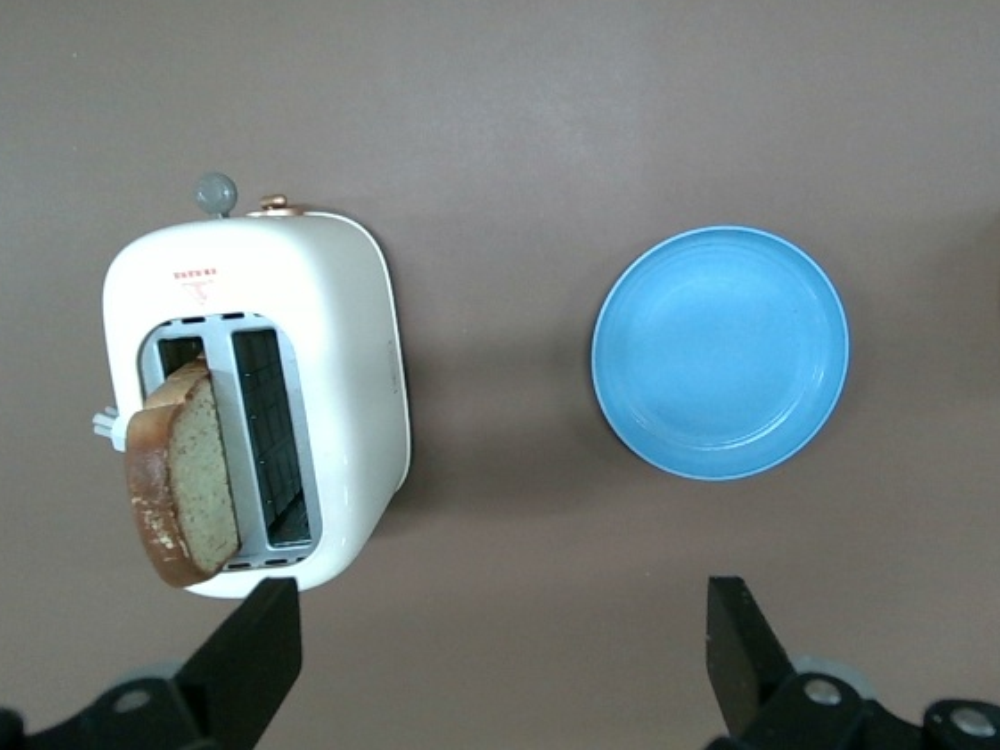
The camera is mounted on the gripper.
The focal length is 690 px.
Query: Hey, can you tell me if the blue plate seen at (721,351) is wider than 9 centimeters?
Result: yes
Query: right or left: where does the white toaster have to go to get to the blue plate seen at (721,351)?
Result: right
